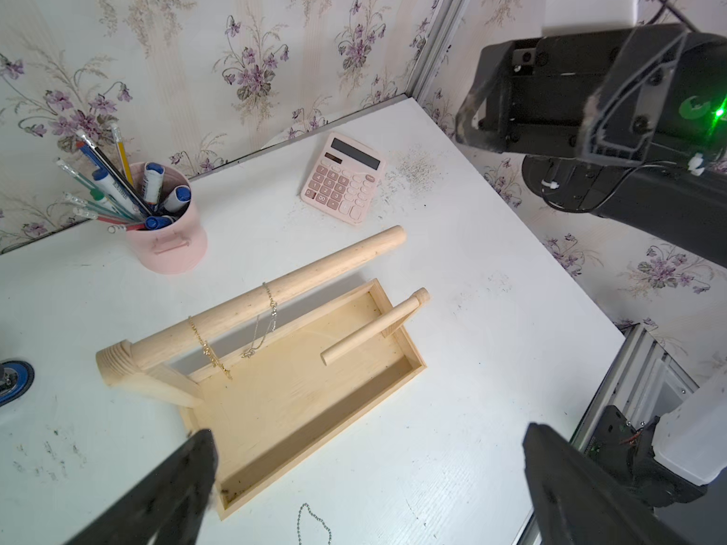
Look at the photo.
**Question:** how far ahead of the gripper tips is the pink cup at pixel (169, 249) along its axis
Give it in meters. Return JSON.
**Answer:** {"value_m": 0.298}

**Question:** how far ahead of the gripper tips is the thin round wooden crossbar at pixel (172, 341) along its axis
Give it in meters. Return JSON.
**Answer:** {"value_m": 0.098}

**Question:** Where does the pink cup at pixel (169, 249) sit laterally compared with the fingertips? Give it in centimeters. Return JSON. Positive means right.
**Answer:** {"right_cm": -25.7}

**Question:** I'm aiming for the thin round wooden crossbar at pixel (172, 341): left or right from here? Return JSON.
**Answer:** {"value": "left"}

